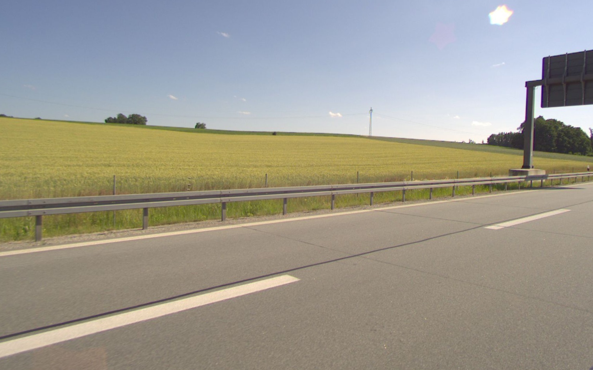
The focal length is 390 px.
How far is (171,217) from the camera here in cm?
1084

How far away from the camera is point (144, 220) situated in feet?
33.0

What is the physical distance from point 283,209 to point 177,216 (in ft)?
11.6

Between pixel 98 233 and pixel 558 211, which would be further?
pixel 558 211

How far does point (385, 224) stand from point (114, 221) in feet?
23.2

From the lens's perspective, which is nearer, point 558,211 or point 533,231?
point 533,231

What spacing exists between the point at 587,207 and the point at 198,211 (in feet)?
42.3

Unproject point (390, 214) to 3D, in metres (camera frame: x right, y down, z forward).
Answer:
(2.72, 0.81, 11.22)

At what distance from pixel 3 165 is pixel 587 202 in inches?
1289

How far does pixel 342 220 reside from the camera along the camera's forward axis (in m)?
9.90

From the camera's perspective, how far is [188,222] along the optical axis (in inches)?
415

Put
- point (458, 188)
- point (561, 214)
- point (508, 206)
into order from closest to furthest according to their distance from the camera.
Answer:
point (561, 214), point (508, 206), point (458, 188)

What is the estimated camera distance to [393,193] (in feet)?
58.7

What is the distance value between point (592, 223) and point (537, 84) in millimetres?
25779

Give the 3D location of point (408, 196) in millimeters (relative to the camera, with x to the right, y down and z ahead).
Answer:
(4939, 474, 17029)

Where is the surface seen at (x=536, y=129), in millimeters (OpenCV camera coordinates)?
(19608, -4380, 31000)

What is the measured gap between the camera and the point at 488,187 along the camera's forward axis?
23.5 metres

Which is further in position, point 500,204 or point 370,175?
point 370,175

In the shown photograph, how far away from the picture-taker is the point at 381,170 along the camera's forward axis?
42.0 metres

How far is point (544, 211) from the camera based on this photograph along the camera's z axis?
11749 millimetres

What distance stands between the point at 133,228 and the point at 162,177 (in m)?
17.5

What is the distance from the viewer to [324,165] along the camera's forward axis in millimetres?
45988

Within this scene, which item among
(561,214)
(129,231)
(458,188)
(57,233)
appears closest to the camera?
(129,231)
